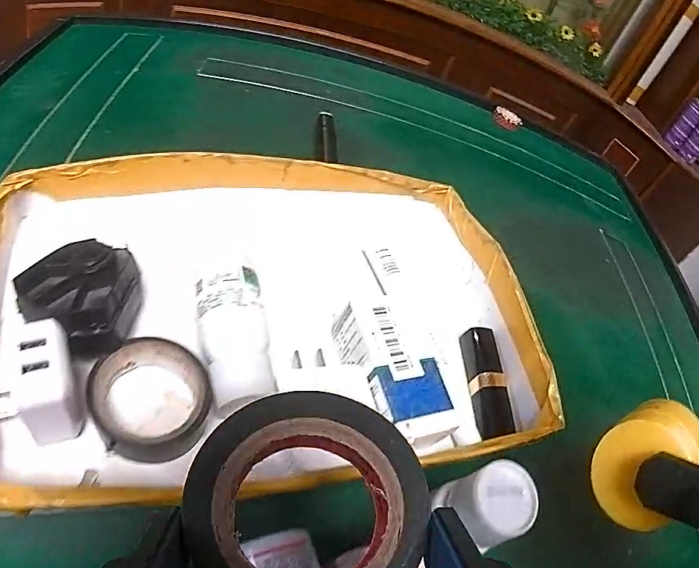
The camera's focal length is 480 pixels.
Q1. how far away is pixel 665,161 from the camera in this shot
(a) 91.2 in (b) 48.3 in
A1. b

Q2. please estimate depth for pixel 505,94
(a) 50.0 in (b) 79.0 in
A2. a

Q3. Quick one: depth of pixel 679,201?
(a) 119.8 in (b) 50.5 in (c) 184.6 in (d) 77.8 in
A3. b

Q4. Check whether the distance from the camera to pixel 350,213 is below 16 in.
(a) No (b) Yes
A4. b

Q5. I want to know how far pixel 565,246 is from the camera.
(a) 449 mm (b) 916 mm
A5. a

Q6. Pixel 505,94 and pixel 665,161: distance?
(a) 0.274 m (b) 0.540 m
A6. b

